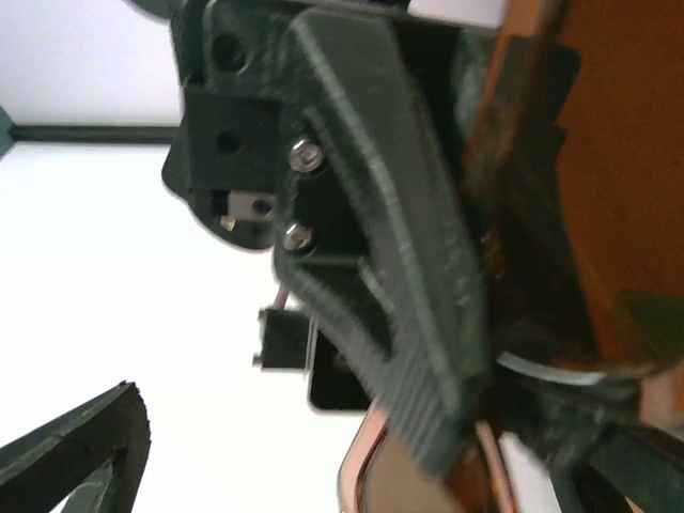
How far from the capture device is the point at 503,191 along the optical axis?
6.8 centimetres

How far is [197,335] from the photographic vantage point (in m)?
0.562

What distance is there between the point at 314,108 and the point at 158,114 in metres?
0.940

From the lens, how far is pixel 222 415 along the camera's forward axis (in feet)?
1.618

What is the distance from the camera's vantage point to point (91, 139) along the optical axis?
3.025 feet

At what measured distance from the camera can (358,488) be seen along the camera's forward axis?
0.340 ft

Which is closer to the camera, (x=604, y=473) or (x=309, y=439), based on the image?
(x=604, y=473)

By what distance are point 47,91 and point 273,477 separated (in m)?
0.941

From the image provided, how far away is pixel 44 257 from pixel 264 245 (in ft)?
2.038

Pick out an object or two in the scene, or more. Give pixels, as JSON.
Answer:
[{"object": "lens", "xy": [422, 481]}]

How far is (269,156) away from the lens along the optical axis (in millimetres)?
108

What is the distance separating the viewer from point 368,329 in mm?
73

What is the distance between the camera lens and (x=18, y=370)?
535 mm

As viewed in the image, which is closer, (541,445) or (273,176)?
(541,445)

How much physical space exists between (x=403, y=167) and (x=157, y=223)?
72.3cm

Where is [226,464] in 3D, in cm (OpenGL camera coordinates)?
(-12.4, -22.8, -45.9)

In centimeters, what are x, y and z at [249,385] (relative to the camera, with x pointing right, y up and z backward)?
(-11.0, -15.7, -51.6)

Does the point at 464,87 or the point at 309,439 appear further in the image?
the point at 309,439
